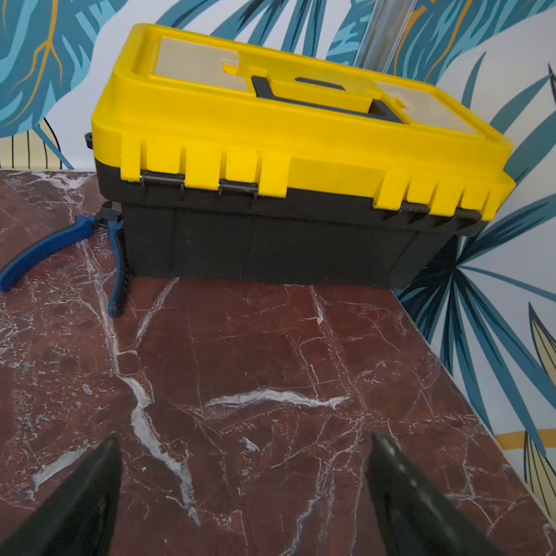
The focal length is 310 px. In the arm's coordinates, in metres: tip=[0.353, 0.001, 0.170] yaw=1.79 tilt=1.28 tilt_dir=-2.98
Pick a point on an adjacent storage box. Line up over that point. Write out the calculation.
Adjacent storage box: pixel (281, 167)
Spot straight below the gripper: (201, 544)
Error right in the picture ≈ 0.026 m
Error up in the picture ≈ 0.186 m
Picture right, in the arm's axes = (cos(yaw), sin(yaw)) = (cos(1.79), sin(1.79)) = (-0.217, 0.976)
Picture up, in the arm's axes = (-sin(yaw), cos(yaw)) = (-0.976, -0.217)
Move = error right × picture right + error up × picture up = 0.026 × (-0.217, 0.976) + 0.186 × (-0.976, -0.217) = (-0.187, -0.015) m
Goal = tip + move = (0.353, 0.001) + (-0.187, -0.015) = (0.166, -0.014) m
Distance to move = √((-0.187)² + (-0.015)²) = 0.188 m
Lined up already (within 0.02 m)? 0.188 ≥ 0.02, so no
